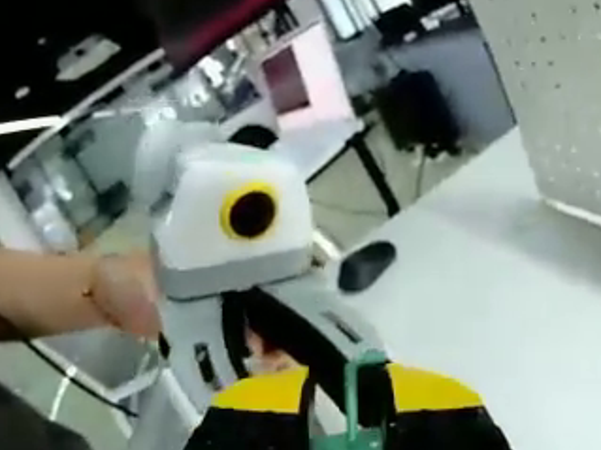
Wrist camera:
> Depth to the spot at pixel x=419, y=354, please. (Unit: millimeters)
402 millimetres
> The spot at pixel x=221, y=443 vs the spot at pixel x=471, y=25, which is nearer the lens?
The spot at pixel x=221, y=443
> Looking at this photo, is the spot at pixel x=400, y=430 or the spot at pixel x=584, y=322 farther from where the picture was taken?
The spot at pixel x=584, y=322
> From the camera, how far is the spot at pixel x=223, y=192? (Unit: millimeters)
165 millimetres
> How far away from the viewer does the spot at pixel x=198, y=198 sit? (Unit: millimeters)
164 millimetres
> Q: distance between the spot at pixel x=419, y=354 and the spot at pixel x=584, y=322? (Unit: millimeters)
177 millimetres
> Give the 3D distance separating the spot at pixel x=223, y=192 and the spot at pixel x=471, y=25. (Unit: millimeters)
2384 millimetres
